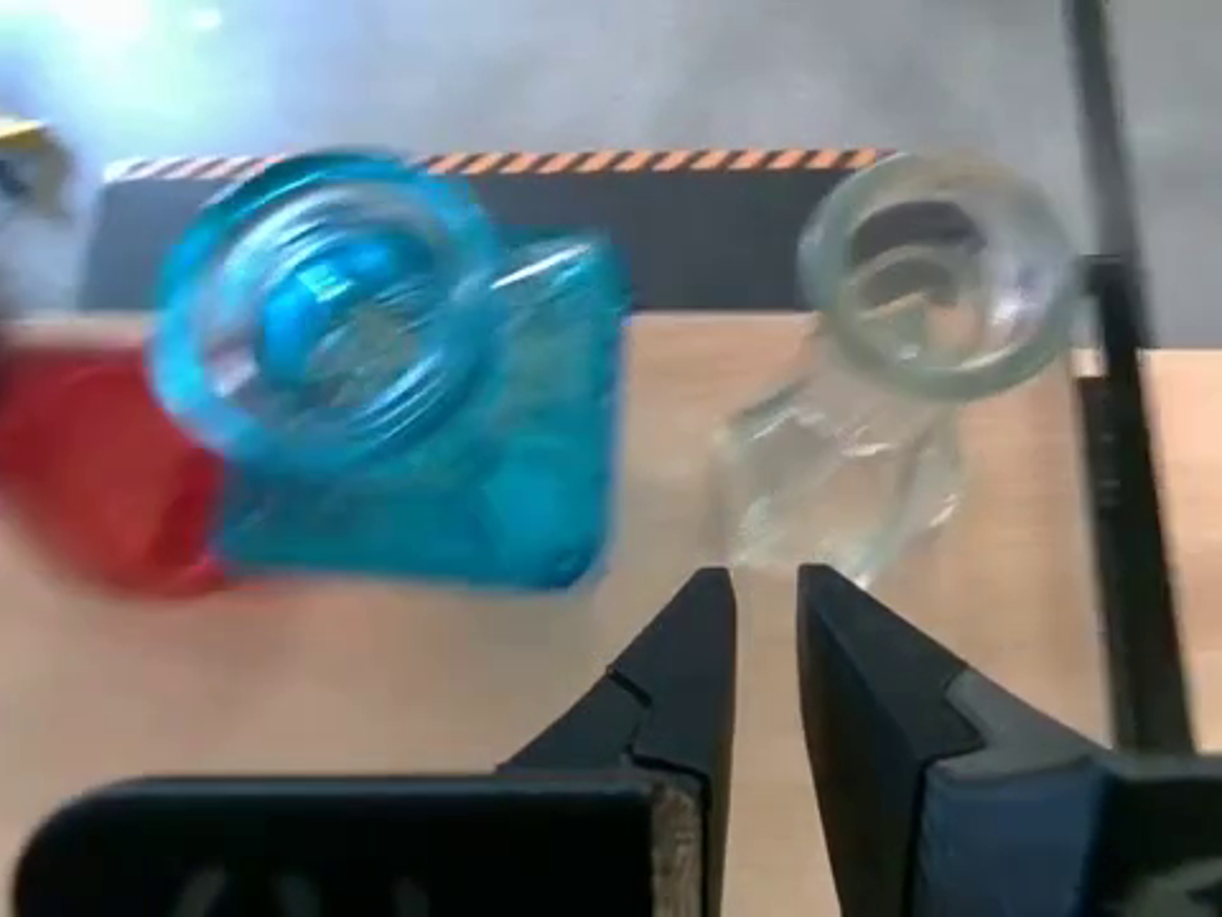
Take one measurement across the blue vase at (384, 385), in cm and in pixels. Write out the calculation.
Physical size ≈ 6.7 cm
Endpoints: (372, 575), (400, 161)
Size in the image = √((400 - 372)² + (575 - 161)²) = 415 px
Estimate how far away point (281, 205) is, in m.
0.121
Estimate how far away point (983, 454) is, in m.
0.232
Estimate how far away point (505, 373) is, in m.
0.138
